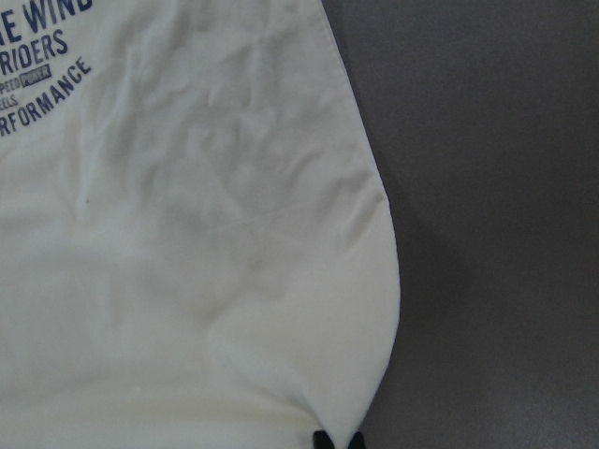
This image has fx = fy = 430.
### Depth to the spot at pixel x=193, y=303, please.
I'd estimate 221 mm.

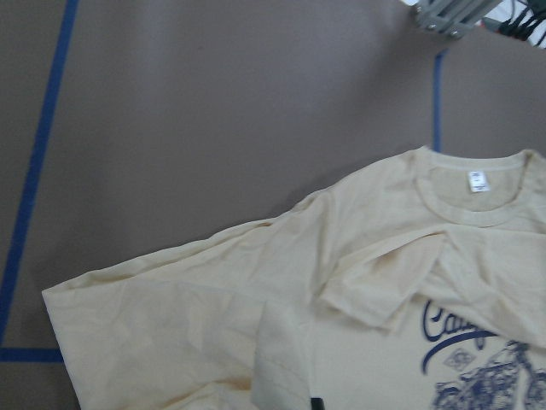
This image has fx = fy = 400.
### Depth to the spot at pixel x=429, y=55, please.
I'd estimate 480 mm.

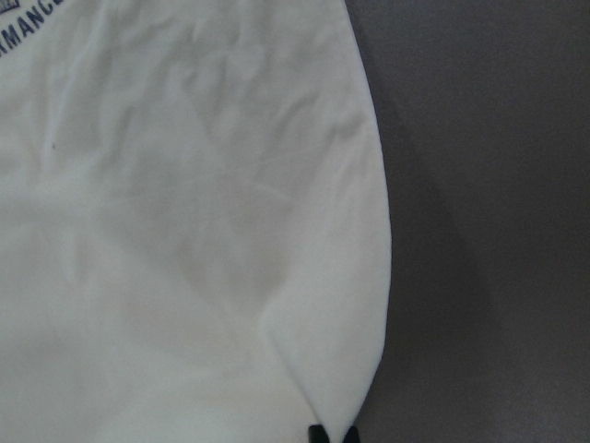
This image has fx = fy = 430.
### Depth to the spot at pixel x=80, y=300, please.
I'd estimate 205 mm.

